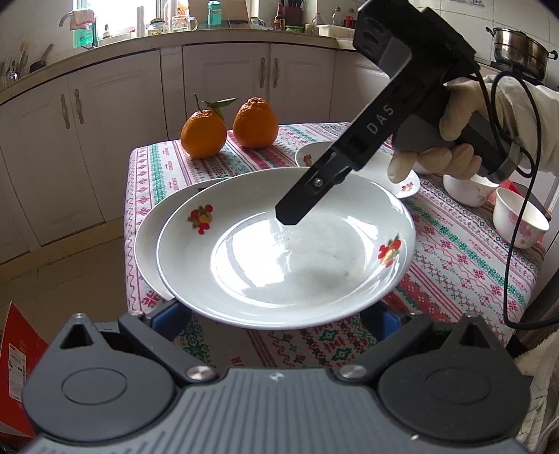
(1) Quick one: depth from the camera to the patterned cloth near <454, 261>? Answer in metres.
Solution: Approx. 0.243 m.
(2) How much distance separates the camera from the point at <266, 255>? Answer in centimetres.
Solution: Approx. 18.5 cm.
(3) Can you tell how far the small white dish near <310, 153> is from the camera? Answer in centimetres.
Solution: Approx. 38.5 cm.
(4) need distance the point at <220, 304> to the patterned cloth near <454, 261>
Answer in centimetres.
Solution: Approx. 25.4 cm.
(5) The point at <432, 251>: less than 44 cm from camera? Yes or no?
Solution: Yes.
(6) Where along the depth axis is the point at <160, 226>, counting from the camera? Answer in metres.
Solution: Approx. 0.229 m.
